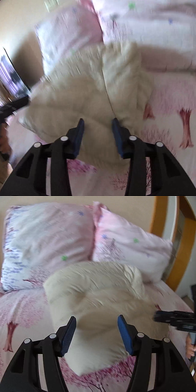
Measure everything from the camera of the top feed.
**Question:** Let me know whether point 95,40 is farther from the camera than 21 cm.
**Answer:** yes

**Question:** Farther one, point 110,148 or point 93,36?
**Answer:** point 93,36

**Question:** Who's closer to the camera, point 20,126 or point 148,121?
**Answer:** point 148,121

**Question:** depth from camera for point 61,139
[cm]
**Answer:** 7.4 cm

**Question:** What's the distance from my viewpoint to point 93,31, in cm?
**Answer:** 31.6 cm

